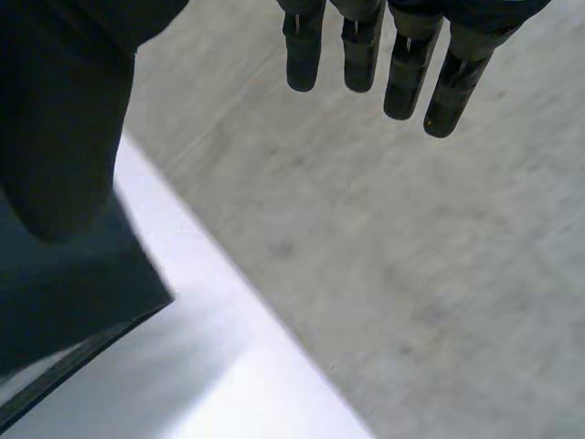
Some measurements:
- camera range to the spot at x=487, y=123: 43.6 cm.
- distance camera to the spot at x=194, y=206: 52.9 cm.
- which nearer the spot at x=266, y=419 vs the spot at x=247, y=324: The spot at x=266, y=419.
